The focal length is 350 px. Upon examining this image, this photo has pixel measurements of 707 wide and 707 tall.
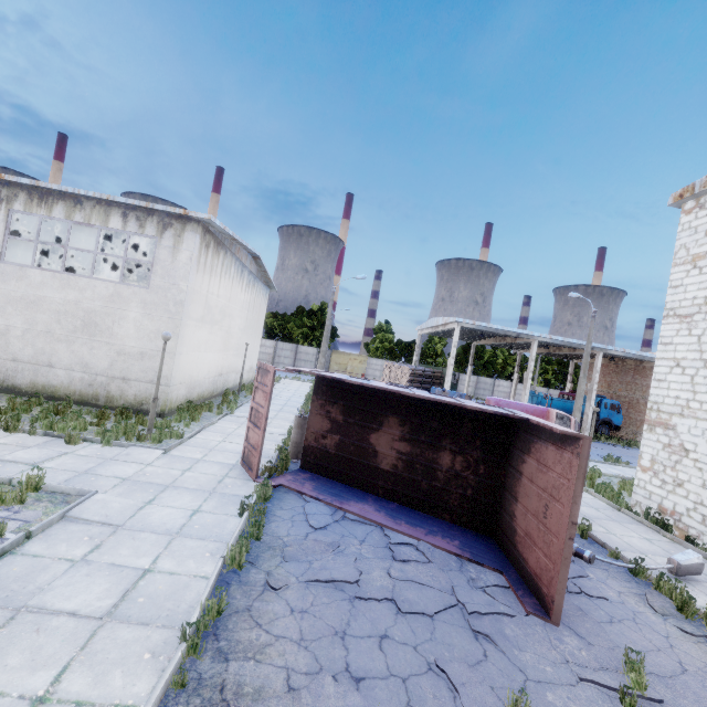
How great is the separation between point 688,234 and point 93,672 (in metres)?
18.1

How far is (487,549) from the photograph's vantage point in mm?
7633

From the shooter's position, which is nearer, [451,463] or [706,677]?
[706,677]

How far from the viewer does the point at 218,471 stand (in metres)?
9.67

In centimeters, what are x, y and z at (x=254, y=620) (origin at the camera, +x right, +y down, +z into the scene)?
(-134, 362, 480)

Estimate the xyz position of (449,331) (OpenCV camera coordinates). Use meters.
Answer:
(10.85, -2.45, 40.16)

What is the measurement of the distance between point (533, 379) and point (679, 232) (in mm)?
53238

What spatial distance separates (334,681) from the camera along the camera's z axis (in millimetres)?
4117

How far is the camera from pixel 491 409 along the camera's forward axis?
288 inches

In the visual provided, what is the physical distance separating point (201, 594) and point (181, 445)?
6936 mm

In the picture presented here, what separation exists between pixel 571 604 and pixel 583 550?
7.37 ft

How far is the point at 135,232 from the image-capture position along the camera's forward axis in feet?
45.4

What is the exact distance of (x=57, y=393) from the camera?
13.7 meters

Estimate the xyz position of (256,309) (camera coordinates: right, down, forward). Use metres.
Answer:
(-7.31, -3.30, 26.73)

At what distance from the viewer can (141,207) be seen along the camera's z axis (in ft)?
44.7

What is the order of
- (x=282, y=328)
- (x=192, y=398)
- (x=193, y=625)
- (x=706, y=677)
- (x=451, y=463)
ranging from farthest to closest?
(x=282, y=328)
(x=192, y=398)
(x=451, y=463)
(x=706, y=677)
(x=193, y=625)

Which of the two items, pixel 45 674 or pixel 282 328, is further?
pixel 282 328

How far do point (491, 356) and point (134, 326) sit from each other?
57.2 m

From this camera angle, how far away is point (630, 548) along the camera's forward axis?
931 centimetres

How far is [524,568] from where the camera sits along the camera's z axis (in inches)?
264

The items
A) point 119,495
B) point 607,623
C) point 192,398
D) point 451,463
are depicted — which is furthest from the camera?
point 192,398

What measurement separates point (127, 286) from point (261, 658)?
1378 cm
